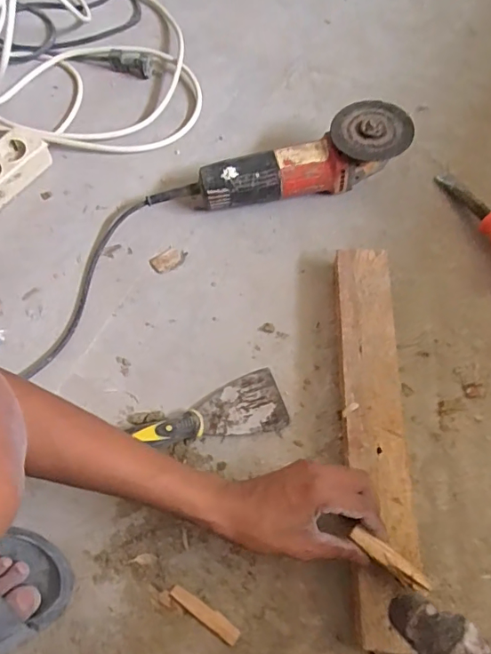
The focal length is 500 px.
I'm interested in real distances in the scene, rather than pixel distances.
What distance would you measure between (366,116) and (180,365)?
1.253ft

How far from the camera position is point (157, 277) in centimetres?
63.4

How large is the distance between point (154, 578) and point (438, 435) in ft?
1.061

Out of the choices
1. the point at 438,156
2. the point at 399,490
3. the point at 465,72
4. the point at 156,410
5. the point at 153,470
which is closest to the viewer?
the point at 153,470

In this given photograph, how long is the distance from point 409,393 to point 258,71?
0.555 meters

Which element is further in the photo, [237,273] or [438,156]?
[438,156]

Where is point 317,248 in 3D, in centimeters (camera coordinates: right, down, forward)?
(9.2, -10.2, 64.6)

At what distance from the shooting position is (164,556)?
0.488 metres

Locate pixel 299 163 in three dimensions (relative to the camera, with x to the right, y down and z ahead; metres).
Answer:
(0.068, -0.207, 0.632)

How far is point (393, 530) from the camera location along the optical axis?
458 millimetres

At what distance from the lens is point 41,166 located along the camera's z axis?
704 millimetres

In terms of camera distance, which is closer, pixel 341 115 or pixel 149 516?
pixel 149 516

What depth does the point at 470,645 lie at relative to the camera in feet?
0.994

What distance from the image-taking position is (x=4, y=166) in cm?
67.9

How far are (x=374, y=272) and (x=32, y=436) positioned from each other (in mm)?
399

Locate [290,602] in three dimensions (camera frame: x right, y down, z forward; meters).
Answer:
(0.042, 0.260, 0.470)

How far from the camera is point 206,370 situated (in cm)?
57.4

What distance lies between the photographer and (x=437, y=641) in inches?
12.26

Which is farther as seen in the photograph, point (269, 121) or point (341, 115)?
point (269, 121)

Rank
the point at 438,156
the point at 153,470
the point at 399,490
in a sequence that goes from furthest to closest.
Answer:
the point at 438,156
the point at 399,490
the point at 153,470

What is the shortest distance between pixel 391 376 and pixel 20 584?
409 mm

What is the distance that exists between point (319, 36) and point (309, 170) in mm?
336

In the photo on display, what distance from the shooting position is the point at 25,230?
2.245 ft
